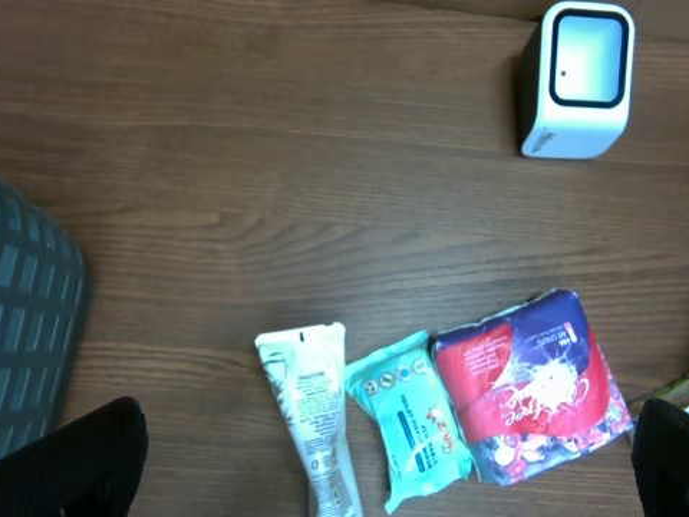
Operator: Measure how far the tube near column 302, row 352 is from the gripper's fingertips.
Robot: 0.29 m
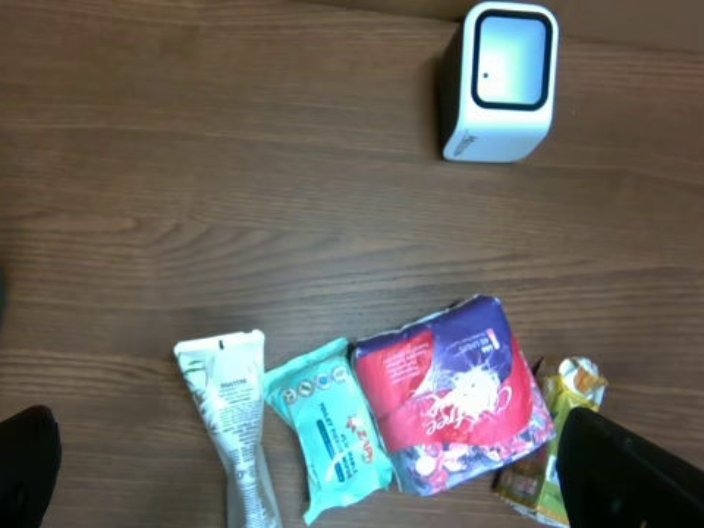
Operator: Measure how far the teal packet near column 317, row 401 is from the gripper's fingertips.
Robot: 0.30 m
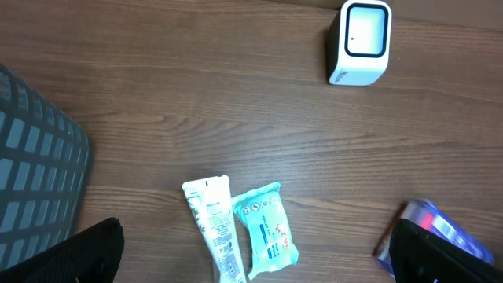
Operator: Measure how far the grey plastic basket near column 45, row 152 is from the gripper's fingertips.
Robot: 0.28 m
